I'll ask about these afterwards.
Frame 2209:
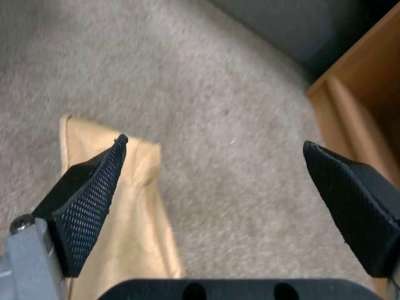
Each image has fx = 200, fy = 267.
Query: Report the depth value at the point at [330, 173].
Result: 9.7 centimetres.
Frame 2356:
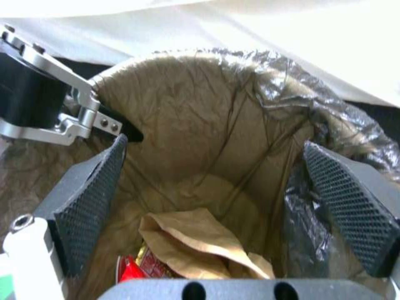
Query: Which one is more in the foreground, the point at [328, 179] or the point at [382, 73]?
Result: The point at [328, 179].
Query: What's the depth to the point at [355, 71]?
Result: 29.9 centimetres.
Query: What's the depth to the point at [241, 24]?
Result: 28.6 centimetres.
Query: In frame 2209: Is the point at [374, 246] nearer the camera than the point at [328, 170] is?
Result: Yes.
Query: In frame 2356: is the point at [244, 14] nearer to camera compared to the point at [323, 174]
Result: No.
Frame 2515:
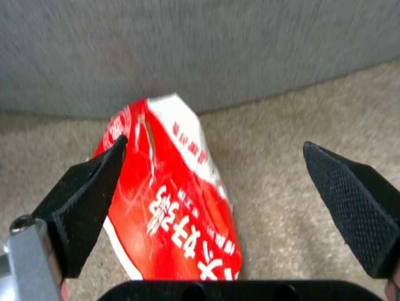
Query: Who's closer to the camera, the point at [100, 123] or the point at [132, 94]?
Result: The point at [132, 94].
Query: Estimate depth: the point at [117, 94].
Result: 21.6 centimetres.
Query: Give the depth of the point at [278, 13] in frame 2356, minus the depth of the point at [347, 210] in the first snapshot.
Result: 19.6 centimetres.
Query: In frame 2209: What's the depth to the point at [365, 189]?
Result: 7.8 centimetres.
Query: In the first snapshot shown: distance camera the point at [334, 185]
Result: 9.5 centimetres.
